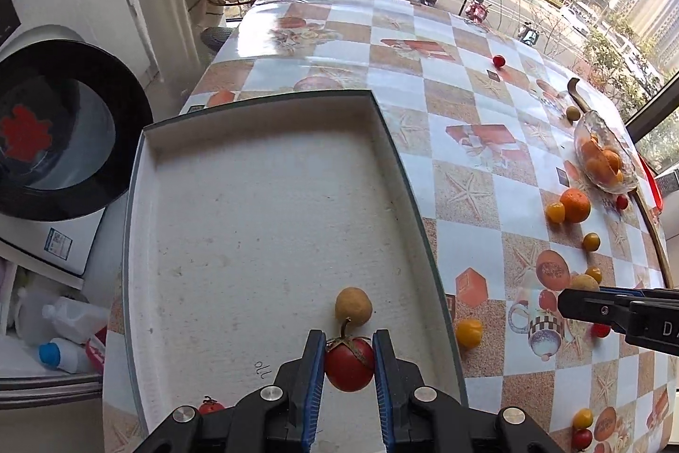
will need to grip the tan round fruit, how wide is it
In mm, please. Roughly is fine.
Answer:
24mm.
Can you measure the white tray near x=253, y=234 to the tan round fruit near x=353, y=305? In mm, please. Roughly is fine.
Answer:
92mm.
Give the depth of the white tray relative to the camera. In mm, please. Roughly is fine.
Answer:
205mm.
